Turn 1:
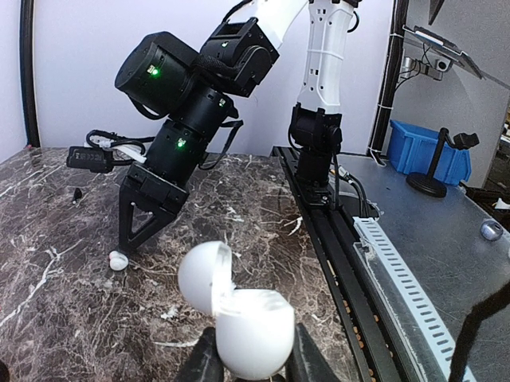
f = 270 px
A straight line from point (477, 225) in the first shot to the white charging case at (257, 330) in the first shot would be 0.61 m long.
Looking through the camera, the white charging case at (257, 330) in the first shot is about 0.07 m away.
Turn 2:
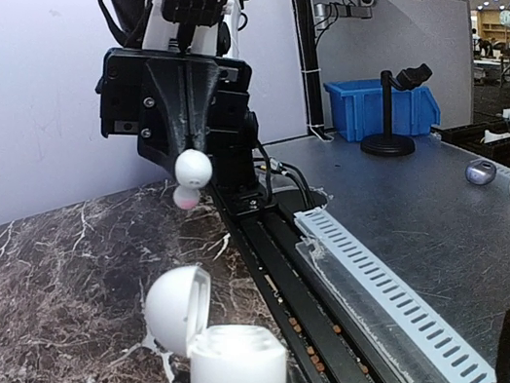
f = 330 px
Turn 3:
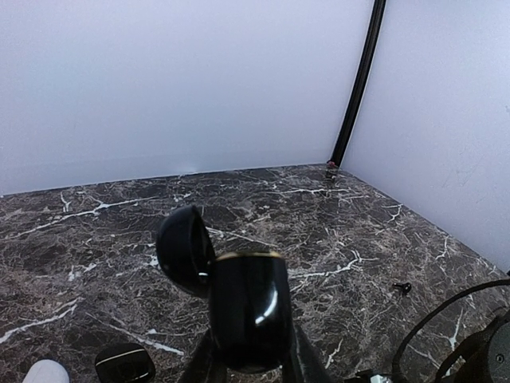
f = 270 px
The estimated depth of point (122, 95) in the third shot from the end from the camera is 0.63 m.
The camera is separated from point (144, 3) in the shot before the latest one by 0.23 m.
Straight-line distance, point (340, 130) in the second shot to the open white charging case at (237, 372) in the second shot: 0.73 m.
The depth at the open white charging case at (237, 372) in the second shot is 0.06 m.
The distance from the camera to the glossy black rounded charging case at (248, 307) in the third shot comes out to 0.06 m.
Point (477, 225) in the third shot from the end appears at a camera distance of 0.43 m.
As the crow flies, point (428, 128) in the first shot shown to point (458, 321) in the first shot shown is 0.89 m.
